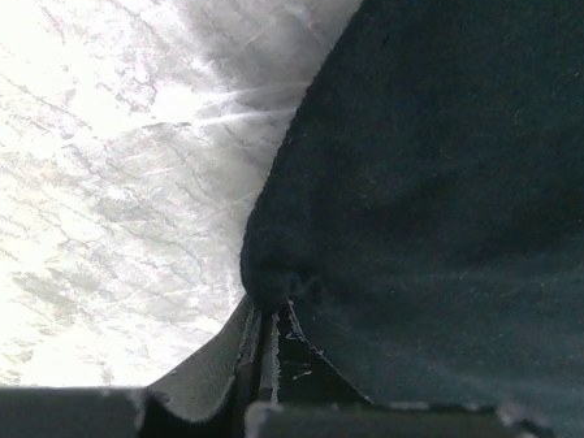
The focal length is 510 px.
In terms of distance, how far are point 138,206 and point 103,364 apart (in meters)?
0.08

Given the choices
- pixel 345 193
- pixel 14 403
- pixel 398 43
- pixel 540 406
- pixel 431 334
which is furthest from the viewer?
pixel 540 406

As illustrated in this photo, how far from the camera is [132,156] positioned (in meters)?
0.12

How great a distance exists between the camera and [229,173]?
0.12 meters

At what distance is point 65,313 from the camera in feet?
0.51

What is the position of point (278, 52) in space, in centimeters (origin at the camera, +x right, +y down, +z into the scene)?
(-0.2, -3.2, 9.9)

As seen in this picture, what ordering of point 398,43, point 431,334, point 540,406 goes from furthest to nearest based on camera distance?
point 540,406
point 431,334
point 398,43

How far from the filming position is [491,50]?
0.313ft

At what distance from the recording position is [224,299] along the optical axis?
14.9 centimetres

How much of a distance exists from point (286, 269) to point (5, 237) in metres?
0.07

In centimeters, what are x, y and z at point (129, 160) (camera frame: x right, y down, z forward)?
(-3.7, -1.3, 11.6)

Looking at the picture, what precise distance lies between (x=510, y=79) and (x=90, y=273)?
11.6 centimetres

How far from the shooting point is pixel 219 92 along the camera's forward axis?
0.10 m

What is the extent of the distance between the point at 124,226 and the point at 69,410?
102mm

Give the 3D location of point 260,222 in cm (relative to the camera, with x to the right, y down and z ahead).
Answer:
(-0.8, 0.1, 12.6)

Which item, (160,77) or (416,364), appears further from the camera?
(416,364)

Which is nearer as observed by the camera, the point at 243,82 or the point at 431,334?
the point at 243,82

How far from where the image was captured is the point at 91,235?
0.435ft

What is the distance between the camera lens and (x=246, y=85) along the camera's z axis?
103 millimetres

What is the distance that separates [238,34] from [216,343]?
60 mm

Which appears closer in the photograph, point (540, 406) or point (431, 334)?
point (431, 334)

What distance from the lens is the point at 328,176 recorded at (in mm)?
117
